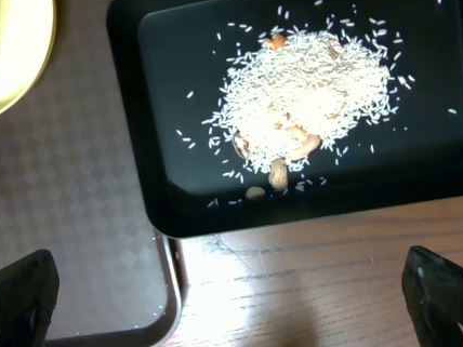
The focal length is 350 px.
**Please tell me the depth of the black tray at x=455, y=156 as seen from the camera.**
278mm

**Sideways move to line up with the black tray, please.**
185mm right

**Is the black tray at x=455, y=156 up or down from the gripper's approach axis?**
down

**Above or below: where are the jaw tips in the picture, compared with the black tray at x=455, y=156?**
below

